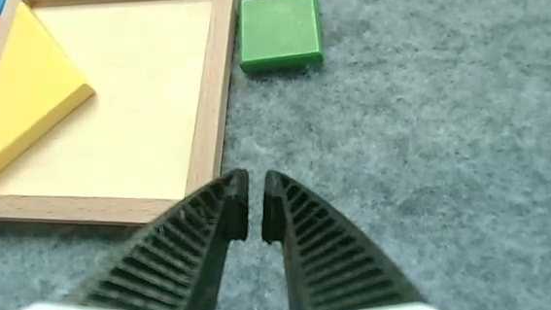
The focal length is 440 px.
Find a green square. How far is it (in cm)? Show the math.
Location: (280, 23)
Endpoints: (240, 35), (320, 26)
Size in the image = sqrt((320 - 240)^2 + (35 - 26)^2) = 81 px
Real size ≈ 3.4 cm
Depth = focal length * real size / size in the image = 440 * 3.4 / 81 = 18.5 cm
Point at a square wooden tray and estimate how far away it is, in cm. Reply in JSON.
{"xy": [149, 33], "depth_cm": 20.7}
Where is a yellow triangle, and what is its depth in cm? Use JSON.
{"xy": [38, 86], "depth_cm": 19.4}
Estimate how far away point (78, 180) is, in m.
0.181
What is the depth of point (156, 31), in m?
0.207
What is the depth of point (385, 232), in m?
0.154
